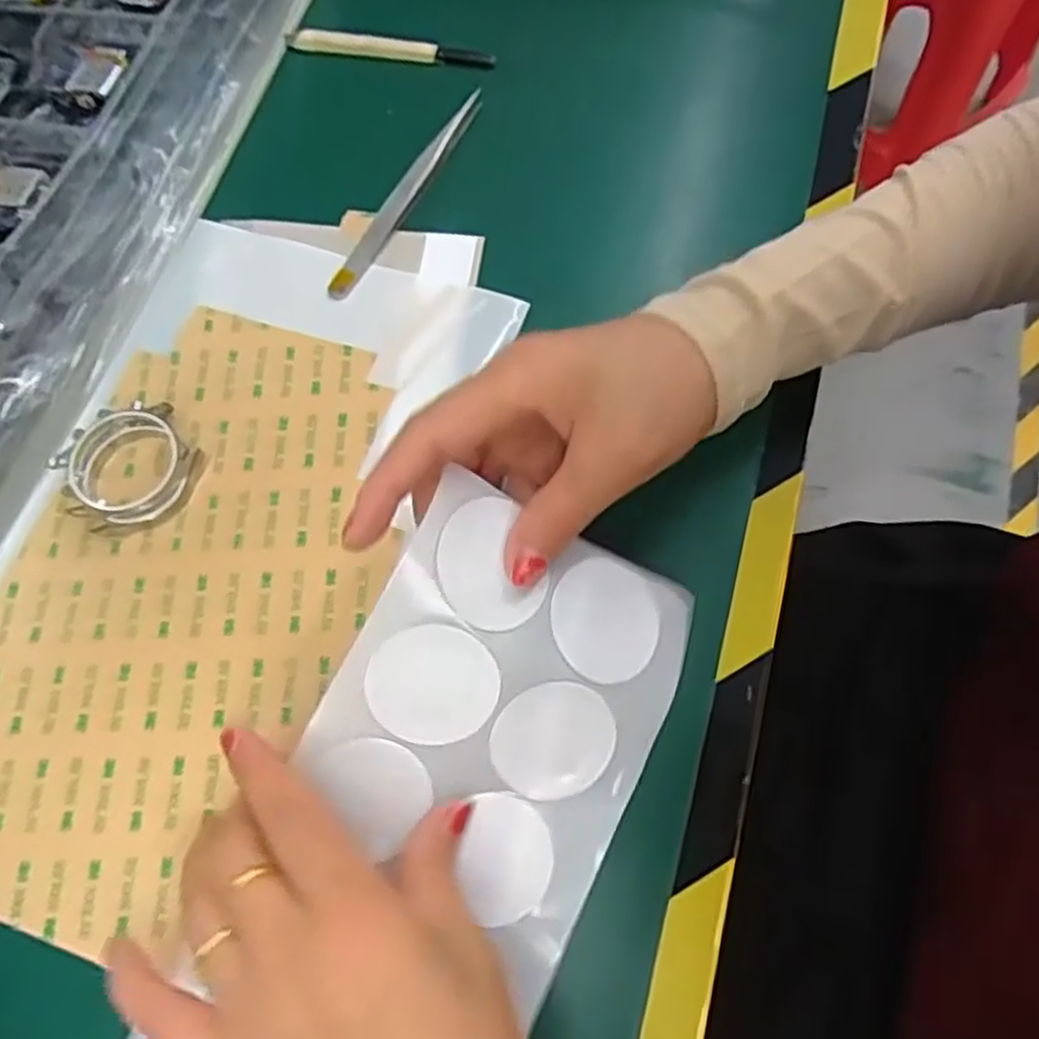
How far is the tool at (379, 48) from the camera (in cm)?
39.6
